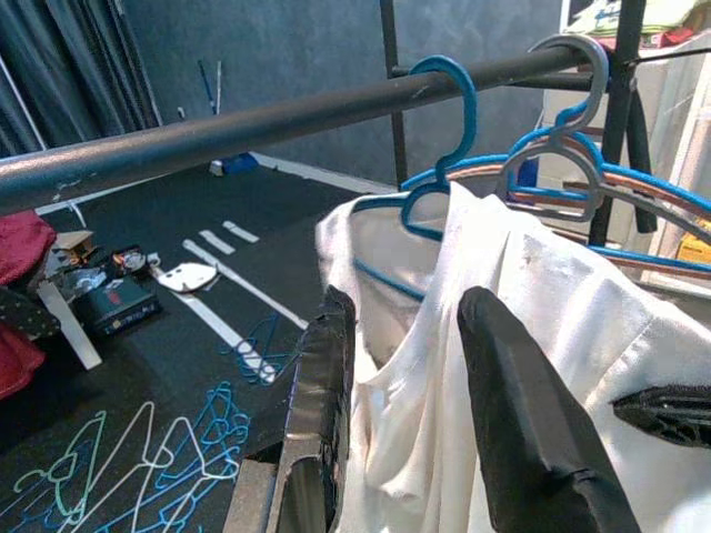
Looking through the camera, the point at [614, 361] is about 19.3 cm away.
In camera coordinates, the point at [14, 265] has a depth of 108.8 cm.
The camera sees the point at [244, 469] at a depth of 6.3 cm.
